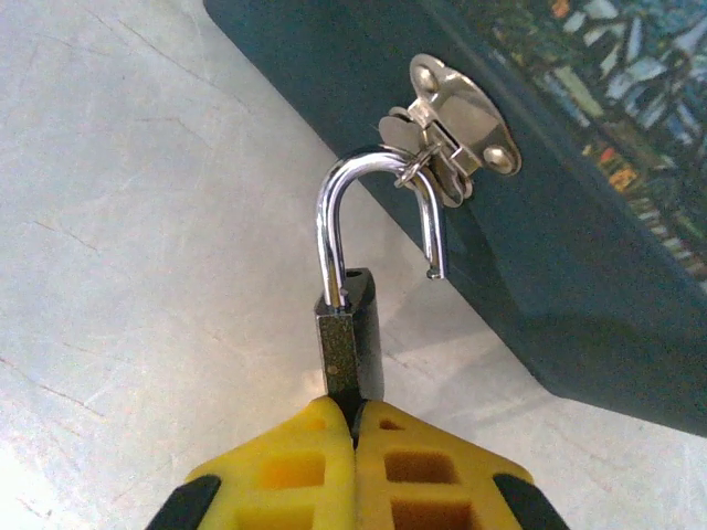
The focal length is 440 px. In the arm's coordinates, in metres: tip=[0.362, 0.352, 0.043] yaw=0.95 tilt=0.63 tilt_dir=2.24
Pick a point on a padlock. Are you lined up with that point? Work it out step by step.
Padlock: at (350, 326)
Where the gripper would land, going straight down: (335, 408)
Offset right in the image ≈ -0.003 m
Offset up in the image ≈ 0.021 m
Image right, in the arm's axes = (cos(yaw), sin(yaw)) = (cos(0.95), sin(0.95)) = (0.582, 0.813)
Image up, in the arm's axes = (-sin(yaw), cos(yaw)) = (-0.813, 0.582)
Move = offset right × image right + offset up × image up = -0.003 × (0.582, 0.813) + 0.021 × (-0.813, 0.582) = (-0.019, 0.010) m
New position = tip + move = (0.362, 0.352) + (-0.019, 0.010) = (0.343, 0.362) m
Length of the move = √((-0.019)² + 0.010²) = 0.021 m
Lined up (within 0.02 m)? 0.021 ≥ 0.02, so no
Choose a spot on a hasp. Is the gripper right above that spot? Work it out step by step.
Hasp: at (454, 110)
Where the gripper would land, going straight down: (335, 408)
Offset right in the image ≈ 0.008 m
Offset up in the image ≈ 0.054 m
Image right, in the arm's axes = (cos(yaw), sin(yaw)) = (cos(0.95), sin(0.95)) = (0.582, 0.813)
Image up, in the arm's axes = (-sin(yaw), cos(yaw)) = (-0.813, 0.582)
Move = offset right × image right + offset up × image up = 0.008 × (0.582, 0.813) + 0.054 × (-0.813, 0.582) = (-0.039, 0.038) m
New position = tip + move = (0.362, 0.352) + (-0.039, 0.038) = (0.323, 0.390) m
Length of the move = √((-0.039)² + 0.038²) = 0.054 m
Lined up (within 0.02 m)? 0.054 ≥ 0.02, so no
